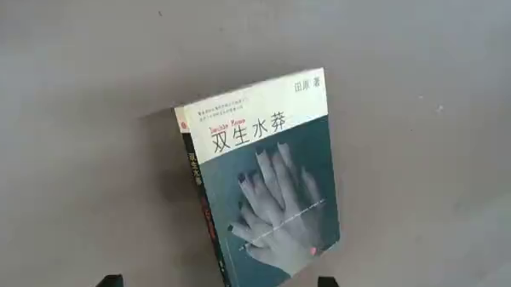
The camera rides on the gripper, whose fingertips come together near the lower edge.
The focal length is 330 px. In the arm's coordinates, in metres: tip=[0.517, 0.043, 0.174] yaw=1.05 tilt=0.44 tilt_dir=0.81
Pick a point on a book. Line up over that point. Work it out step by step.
Book: pixel (256, 139)
Going straight down, the gripper lands at: (156, 190)
Offset right in the picture ≈ 0.091 m
Offset up in the picture ≈ 0.046 m
Picture right, in the arm's axes = (cos(yaw), sin(yaw)) = (cos(1.05), sin(1.05)) = (0.498, 0.867)
Picture up, in the arm's axes = (-sin(yaw), cos(yaw)) = (-0.867, 0.498)
Move = offset right × picture right + offset up × picture up = 0.091 × (0.498, 0.867) + 0.046 × (-0.867, 0.498) = (0.005, 0.102) m
New position = tip + move = (0.517, 0.043) + (0.005, 0.102) = (0.522, 0.145) m
Distance to move = √(0.005² + 0.102²) = 0.102 m
Lined up before the move (within 0.02 m)? 0.102 ≥ 0.02, so no
